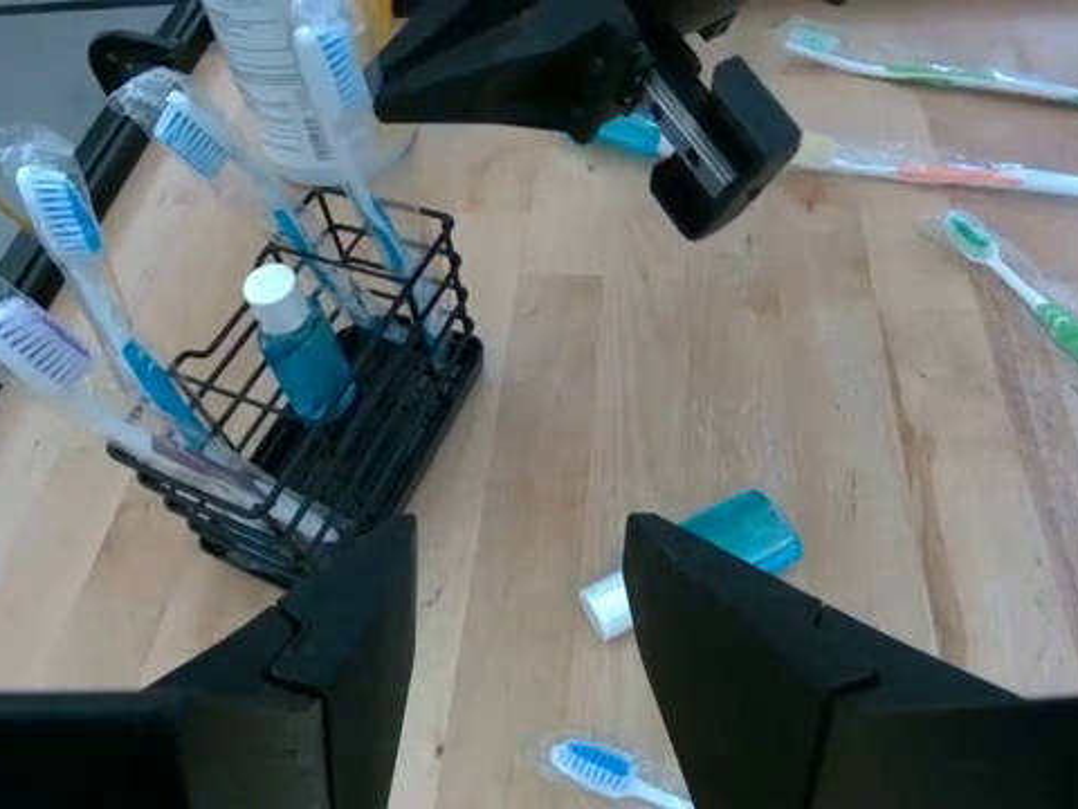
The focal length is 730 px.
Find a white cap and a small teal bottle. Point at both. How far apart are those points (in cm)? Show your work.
White cap: pixel (277, 302), depth ≈ 29.6 cm
Small teal bottle: pixel (302, 351), depth ≈ 32.2 cm
Gap in the image plane ≈ 1.9 cm
Depth gap = 32.2 − 29.6 = 2.6 cm
Total distance = √(gap in the image plane² + depth gap²) = √(1.9² + 2.6²) = 3.2 cm
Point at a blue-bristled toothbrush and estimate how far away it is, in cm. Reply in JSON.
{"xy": [333, 75], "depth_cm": 22.8}
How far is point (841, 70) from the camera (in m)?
0.47
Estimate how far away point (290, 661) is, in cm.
6.4
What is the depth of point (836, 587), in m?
0.30
